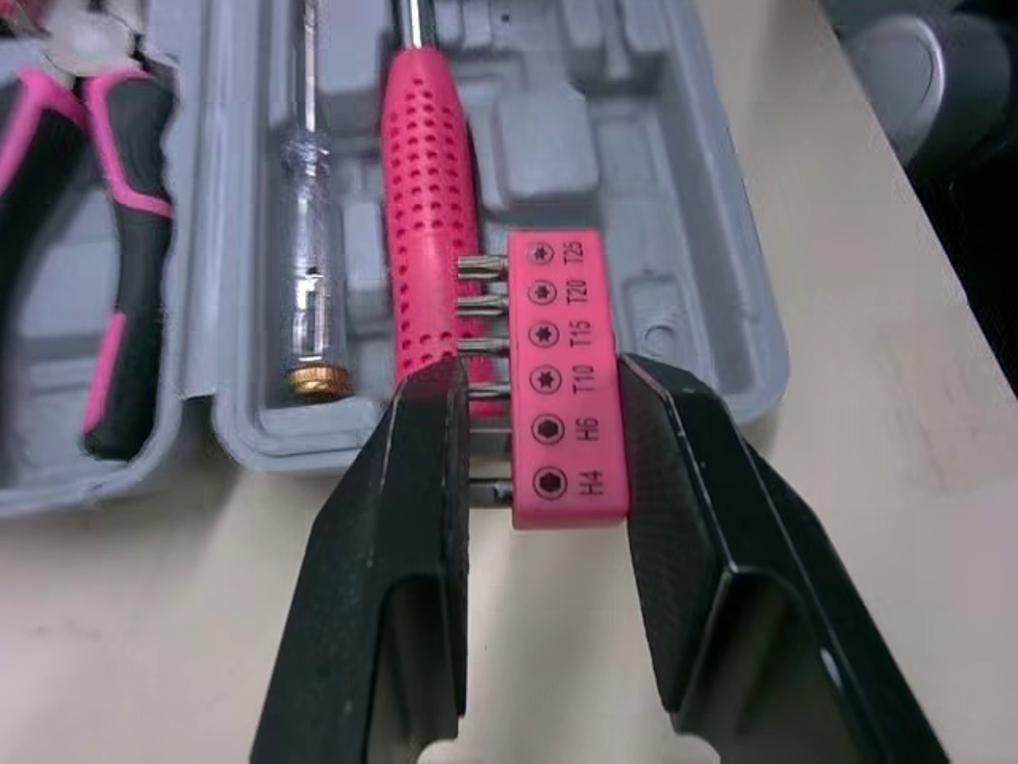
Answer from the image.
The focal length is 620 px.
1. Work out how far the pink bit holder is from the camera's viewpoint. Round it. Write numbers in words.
Nine centimetres.
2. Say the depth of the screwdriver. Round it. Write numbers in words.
Fifteen centimetres.
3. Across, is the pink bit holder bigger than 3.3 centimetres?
No.
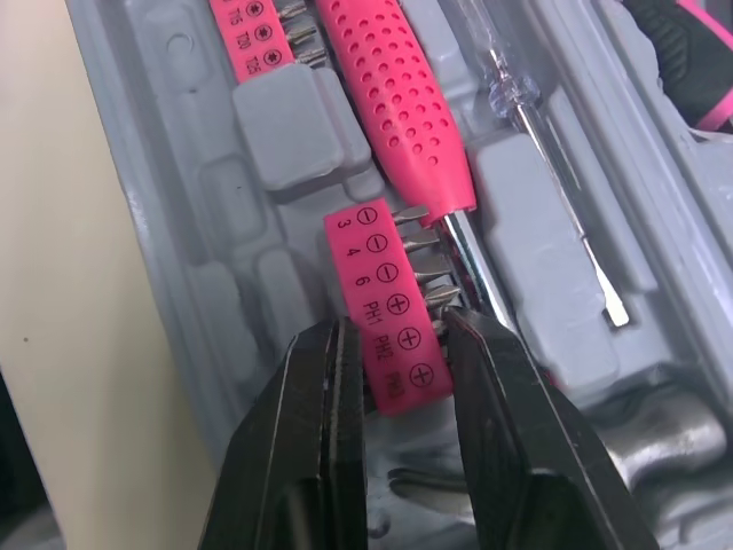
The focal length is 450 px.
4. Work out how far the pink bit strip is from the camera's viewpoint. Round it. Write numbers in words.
Ten centimetres.
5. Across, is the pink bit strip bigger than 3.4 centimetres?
No.
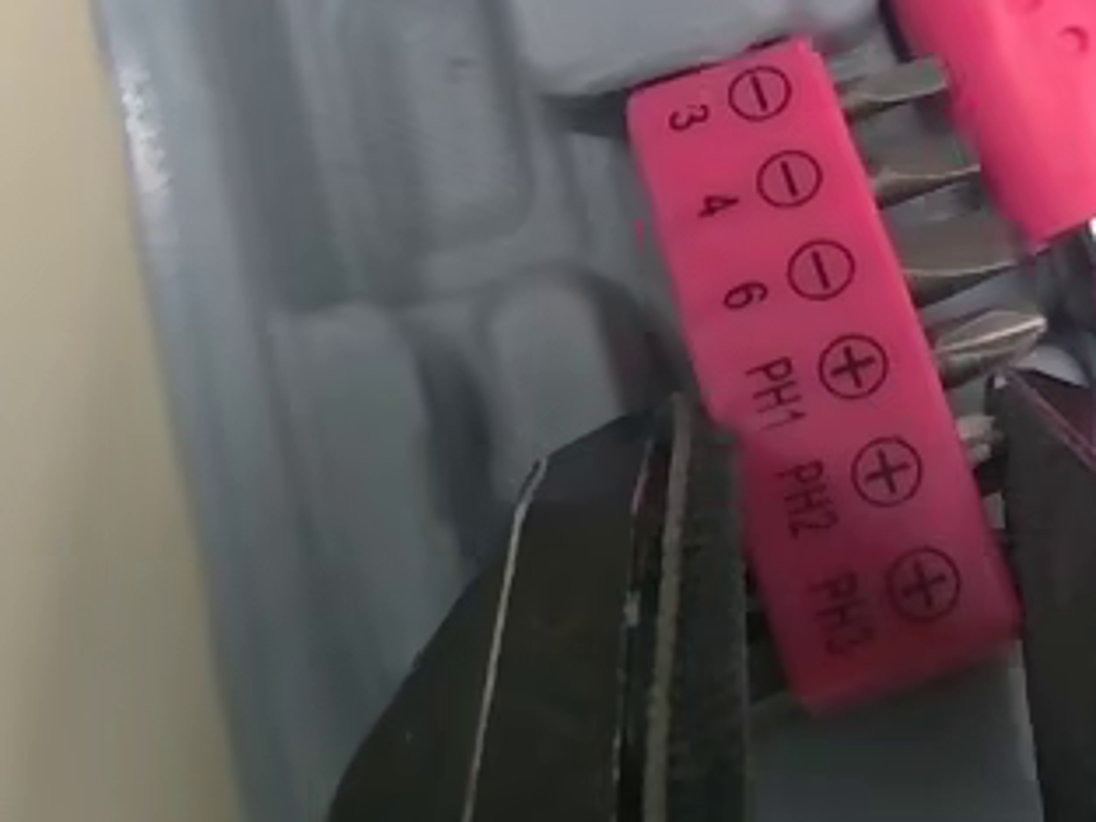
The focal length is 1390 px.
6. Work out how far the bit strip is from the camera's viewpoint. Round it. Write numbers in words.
Ten centimetres.
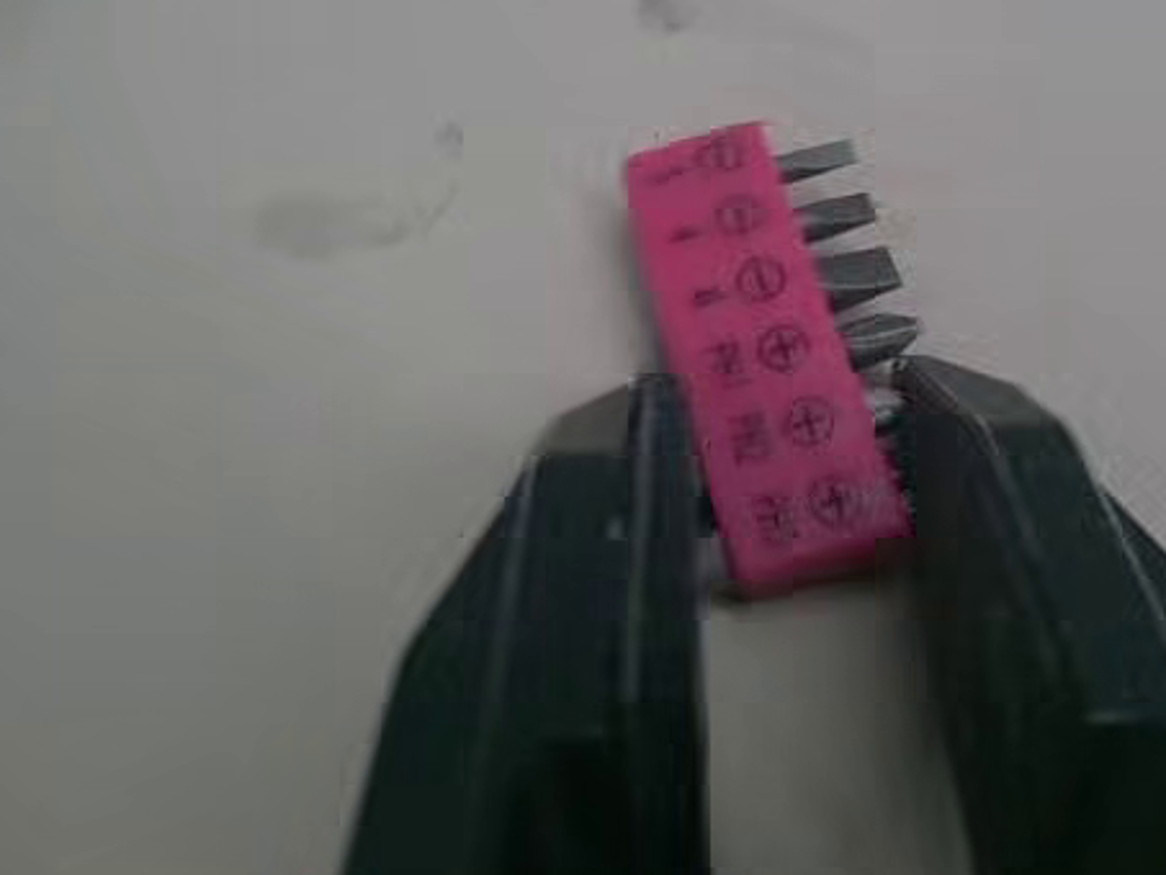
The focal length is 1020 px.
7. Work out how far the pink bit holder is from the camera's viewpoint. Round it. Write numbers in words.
Ten centimetres.
